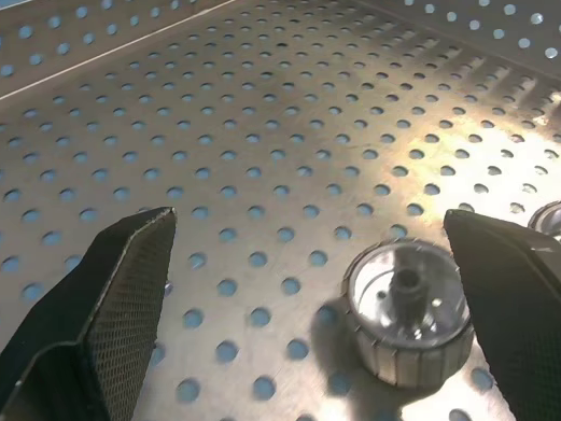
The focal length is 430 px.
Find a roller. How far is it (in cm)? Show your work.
Position in the image: (410, 311)
Edge pixels: (388, 241), (430, 387)
Apparent span = √((430 - 388)² + (387 - 241)²) = 152 px
Real span ≈ 4.3 cm
Distance from the camera = focal length × real span / apparent span = 430 × 4.3 / 152 = 12.2 cm
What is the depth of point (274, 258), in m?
0.151
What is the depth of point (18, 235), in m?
0.153
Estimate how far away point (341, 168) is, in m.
0.184
